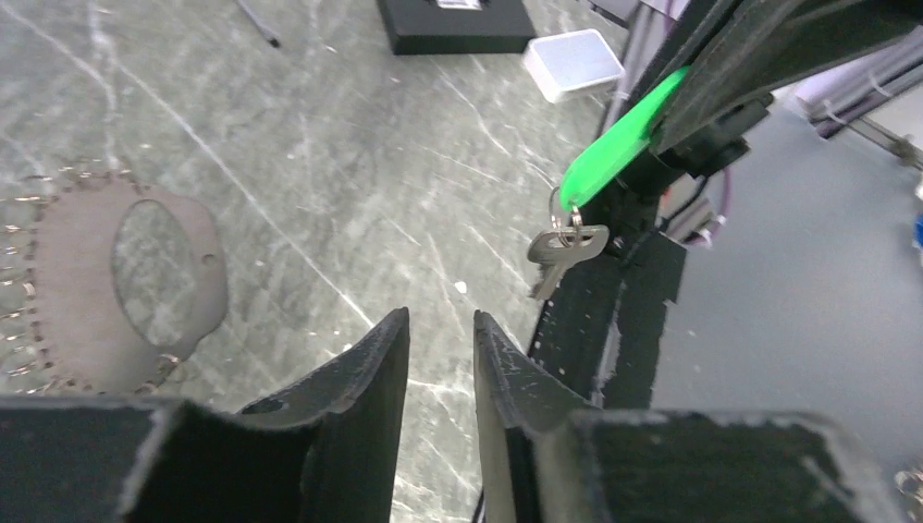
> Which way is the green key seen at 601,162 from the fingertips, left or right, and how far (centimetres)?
From here, 4.2 cm right.
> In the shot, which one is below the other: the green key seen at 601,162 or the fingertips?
The fingertips appear below the green key seen at 601,162 in the shot.
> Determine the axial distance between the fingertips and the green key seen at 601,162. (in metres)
Roughly 0.015 m ahead of the tips.
